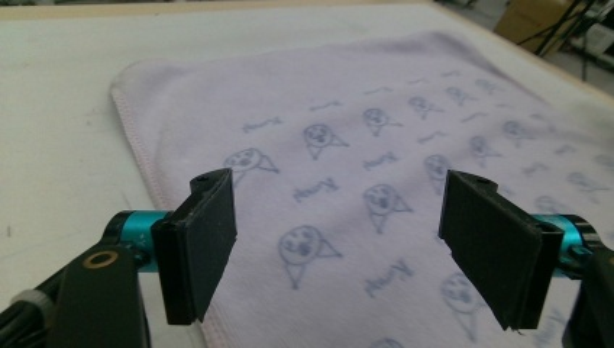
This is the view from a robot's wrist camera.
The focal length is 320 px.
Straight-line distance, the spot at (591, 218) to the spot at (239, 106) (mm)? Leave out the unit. 249
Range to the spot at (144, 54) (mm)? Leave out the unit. 235
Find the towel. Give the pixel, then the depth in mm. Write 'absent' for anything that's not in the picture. (377, 145), 216mm
